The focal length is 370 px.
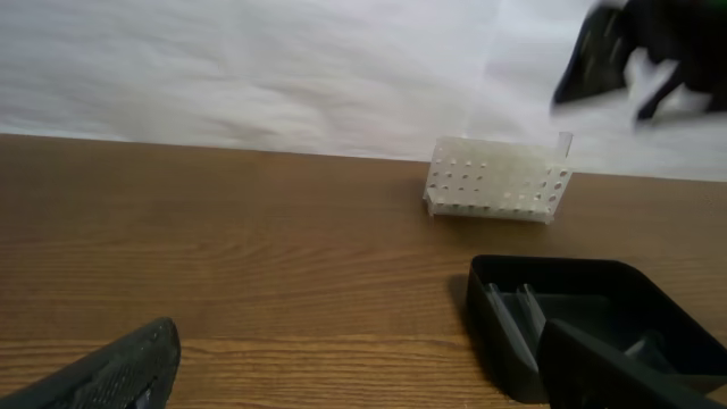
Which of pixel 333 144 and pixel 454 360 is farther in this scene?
pixel 333 144

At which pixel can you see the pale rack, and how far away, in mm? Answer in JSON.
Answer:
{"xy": [496, 178], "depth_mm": 483}

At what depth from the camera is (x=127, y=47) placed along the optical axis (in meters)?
0.521

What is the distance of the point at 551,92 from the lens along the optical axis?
2.022 feet

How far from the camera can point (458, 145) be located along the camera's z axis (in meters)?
0.478

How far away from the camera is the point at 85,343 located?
0.277 metres

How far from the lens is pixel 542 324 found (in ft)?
1.120

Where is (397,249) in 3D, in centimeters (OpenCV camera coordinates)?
(4.7, 5.1, 42.7)

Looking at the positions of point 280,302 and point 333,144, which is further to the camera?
point 333,144

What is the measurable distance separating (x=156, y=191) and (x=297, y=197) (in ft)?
0.589

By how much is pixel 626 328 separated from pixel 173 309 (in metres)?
0.425

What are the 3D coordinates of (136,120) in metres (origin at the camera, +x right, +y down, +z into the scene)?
(-0.347, -0.134, 0.576)

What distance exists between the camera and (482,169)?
0.474 meters

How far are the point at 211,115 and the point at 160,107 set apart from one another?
0.077 meters

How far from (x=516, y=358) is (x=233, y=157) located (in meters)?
0.482

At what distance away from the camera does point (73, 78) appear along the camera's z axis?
536 millimetres

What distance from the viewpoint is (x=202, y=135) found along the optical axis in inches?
23.60

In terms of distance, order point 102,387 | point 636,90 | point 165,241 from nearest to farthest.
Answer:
point 102,387
point 165,241
point 636,90
